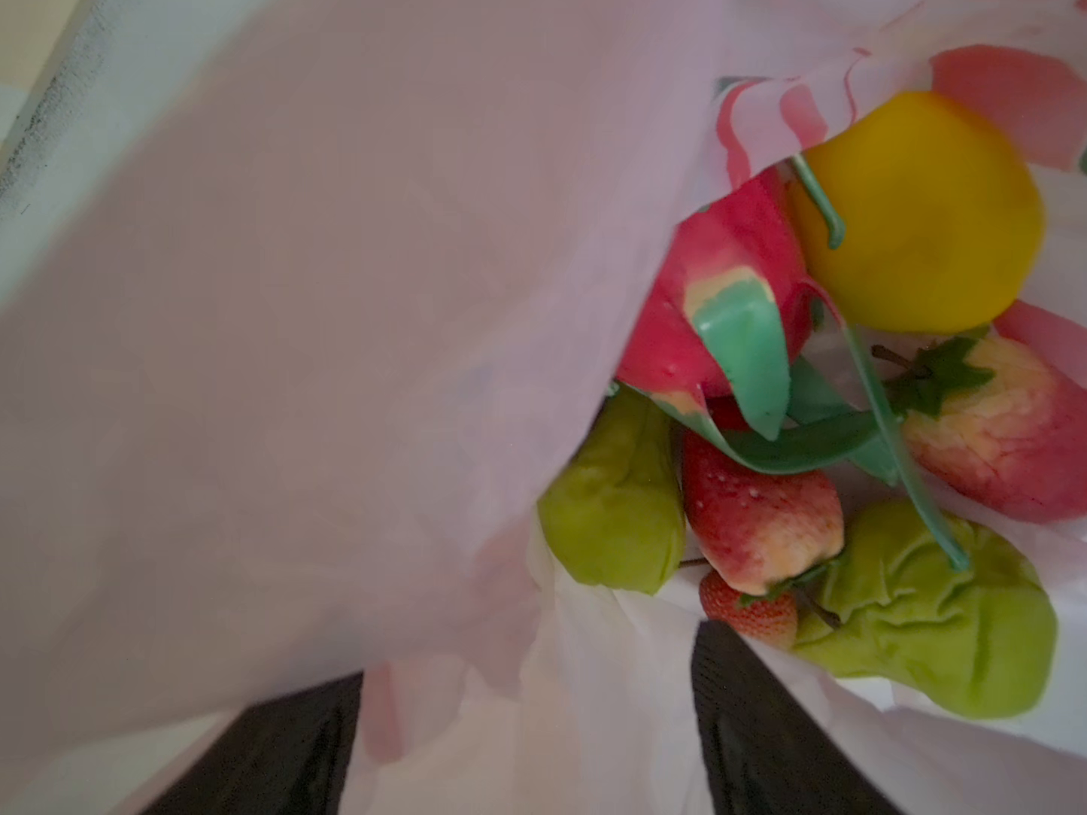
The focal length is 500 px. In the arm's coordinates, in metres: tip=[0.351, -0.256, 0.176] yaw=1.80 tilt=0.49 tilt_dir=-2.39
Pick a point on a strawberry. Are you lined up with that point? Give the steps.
Strawberry: at (1003, 430)
Spot straight below the gripper: (600, 479)
Offset right in the picture ≈ 0.136 m
Offset up in the picture ≈ 0.024 m
Picture right, in the arm's axes = (cos(yaw), sin(yaw)) = (cos(1.80), sin(1.80)) = (-0.227, 0.974)
Picture up, in the arm's axes = (-sin(yaw), cos(yaw)) = (-0.974, -0.227)
Move = offset right × picture right + offset up × picture up = 0.136 × (-0.227, 0.974) + 0.024 × (-0.974, -0.227) = (-0.054, 0.127) m
New position = tip + move = (0.351, -0.256) + (-0.054, 0.127) = (0.297, -0.129) m
Length of the move = √((-0.054)² + 0.127²) = 0.138 m
Lined up (within 0.02 m)? 0.138 ≥ 0.02, so no
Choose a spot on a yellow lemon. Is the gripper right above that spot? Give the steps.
Yellow lemon: at (923, 177)
Spot straight below the gripper: (600, 479)
Offset right in the picture ≈ 0.107 m
Offset up in the picture ≈ 0.103 m
Picture right, in the arm's axes = (cos(yaw), sin(yaw)) = (cos(1.80), sin(1.80)) = (-0.227, 0.974)
Picture up, in the arm's axes = (-sin(yaw), cos(yaw)) = (-0.974, -0.227)
Move = offset right × picture right + offset up × picture up = 0.107 × (-0.227, 0.974) + 0.103 × (-0.974, -0.227) = (-0.125, 0.081) m
New position = tip + move = (0.351, -0.256) + (-0.125, 0.081) = (0.226, -0.175) m
Length of the move = √((-0.125)² + 0.081²) = 0.149 m
Lined up (within 0.02 m)? 0.149 ≥ 0.02, so no
